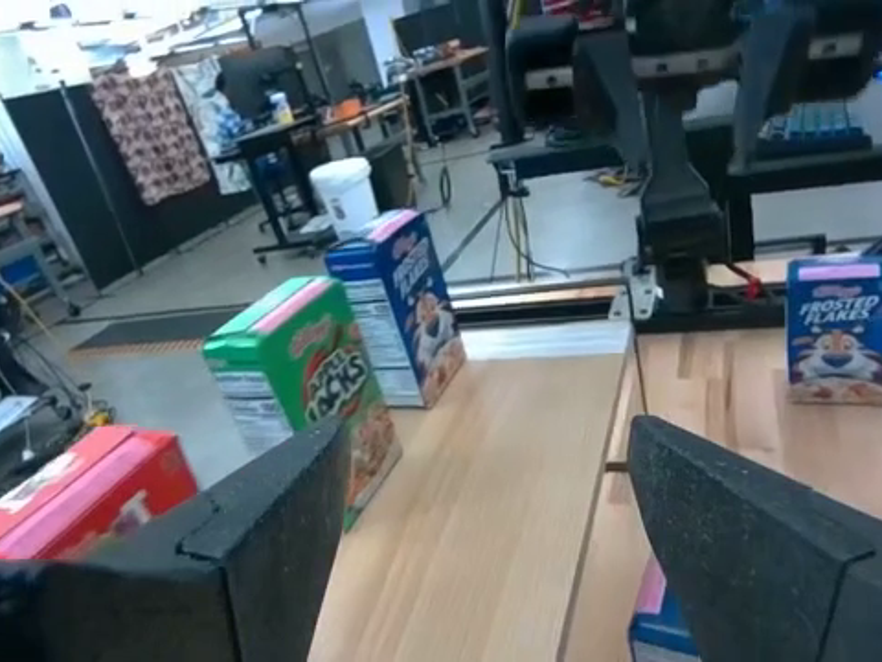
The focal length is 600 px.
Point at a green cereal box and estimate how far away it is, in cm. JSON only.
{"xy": [282, 355], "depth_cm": 28.6}
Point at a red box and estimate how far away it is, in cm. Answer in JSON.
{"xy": [120, 479], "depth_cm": 19.7}
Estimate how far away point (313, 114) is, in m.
4.175
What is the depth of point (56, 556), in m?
0.176
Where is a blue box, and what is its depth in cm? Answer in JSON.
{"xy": [384, 263], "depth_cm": 37.1}
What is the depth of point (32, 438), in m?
2.828
